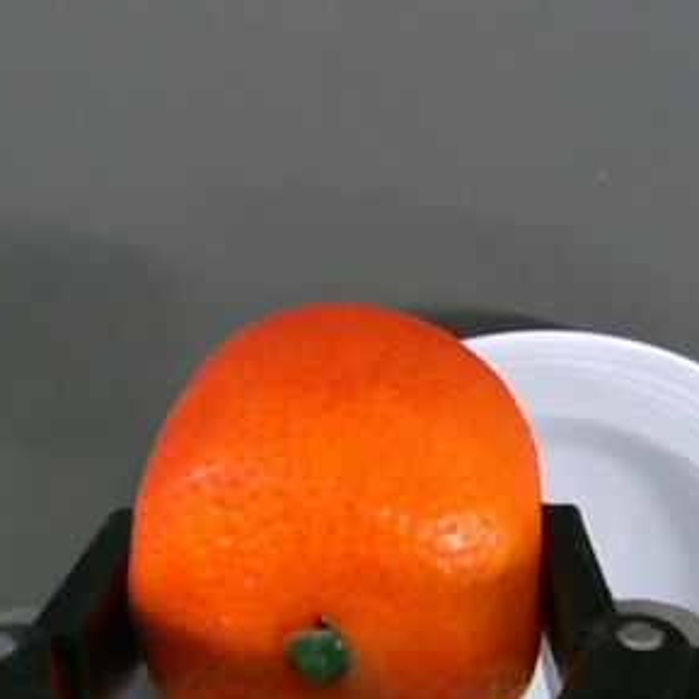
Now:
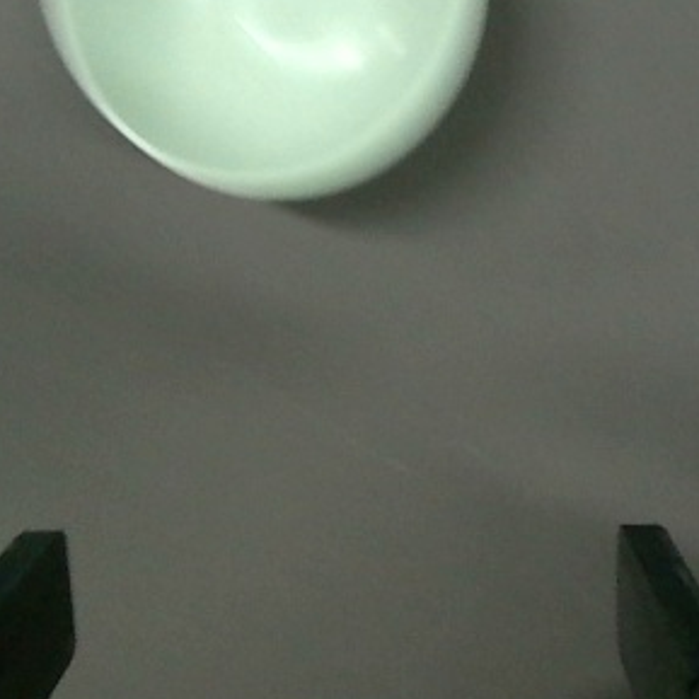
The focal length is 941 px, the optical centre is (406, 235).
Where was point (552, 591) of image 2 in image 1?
[170, 238]
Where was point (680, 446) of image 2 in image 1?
[307, 36]
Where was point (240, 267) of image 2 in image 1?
out of view
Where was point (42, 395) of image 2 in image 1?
out of view
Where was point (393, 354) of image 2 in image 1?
out of view
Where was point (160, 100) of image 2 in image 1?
out of view
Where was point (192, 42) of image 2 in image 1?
out of view
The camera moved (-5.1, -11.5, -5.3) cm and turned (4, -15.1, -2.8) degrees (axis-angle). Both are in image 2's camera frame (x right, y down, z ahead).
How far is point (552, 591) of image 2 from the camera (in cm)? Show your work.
Same point in image 1: (170, 238)
Lens distortion: small
With the camera's turn undone = (170, 238) rotated by (-4, 15.1, 2.8) degrees = (421, 298)
Shift in y = 298 − 591 = -293 px
Pixels from centre = 298 − 235 = 63 px
Depth = (focal length × move down − pixels from centre × move ahead) ÷ shift = (941 × (-11.5) − 63 × (-5.3)) ÷ (-293) = (-10821.5 − (-333.9)) ÷ (-293) = -10487.6 ÷ (-293) = 35.8 cm
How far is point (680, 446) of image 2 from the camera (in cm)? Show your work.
Same point in image 1: (307, 36)
Lens distortion: small
With the camera's turn undone = (307, 36) rotated by (-4, 15.1, 2.8) degrees = (565, 104)
Shift in y = 104 − 446 = -342 px
Pixels from centre = 104 − 235 = -131 px
Depth = (focal length × move down − pixels from centre × move ahead) ÷ shift = (941 × (-11.5) − (-131) × (-5.3)) ÷ (-342) = (-10821.5 − 694.3) ÷ (-342) = -11515.8 ÷ (-342) = 33.7 cm
